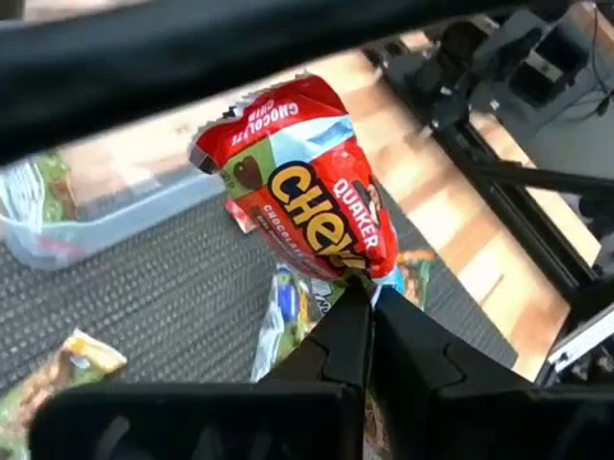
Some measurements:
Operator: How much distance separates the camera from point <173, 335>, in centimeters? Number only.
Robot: 30.1
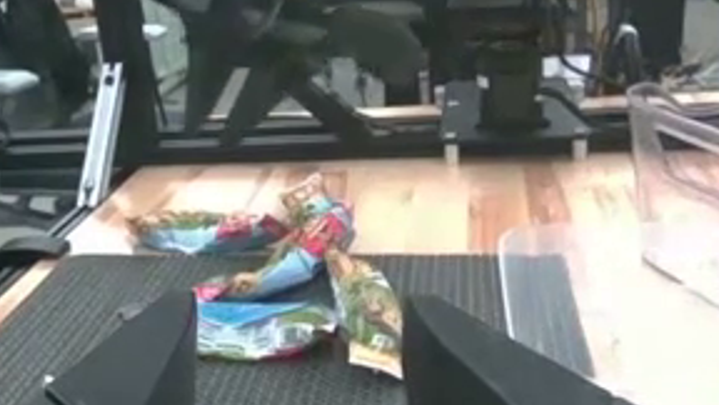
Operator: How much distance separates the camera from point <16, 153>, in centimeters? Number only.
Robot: 87.3
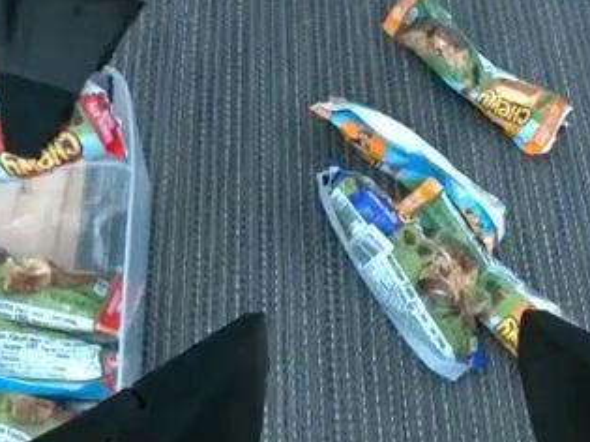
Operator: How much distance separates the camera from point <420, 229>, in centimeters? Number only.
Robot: 32.6
